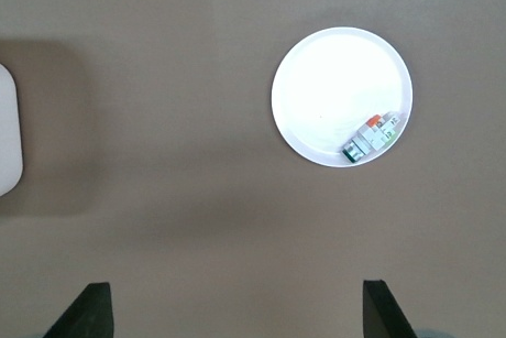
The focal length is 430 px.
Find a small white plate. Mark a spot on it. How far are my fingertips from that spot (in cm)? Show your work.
Where the fingertips would meet: pixel (237, 288), depth ~ 16.4 cm
Small white plate: pixel (342, 76), depth ~ 56.8 cm
Forward = object depth - fingertip depth = 56.8 - 16.4 = 40.4 cm
Right of the fingertips ~ 11.3 cm
Down from the fingertips ~ -13.5 cm
Distance = sqrt(forward**2 + right**2 + down**2) = sqrt(40.4**2 + 11.3**2 + (-13.5)**2) = 44.1 cm
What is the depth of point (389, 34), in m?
0.560
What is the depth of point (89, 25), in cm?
58.4
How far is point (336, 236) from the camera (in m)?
0.608
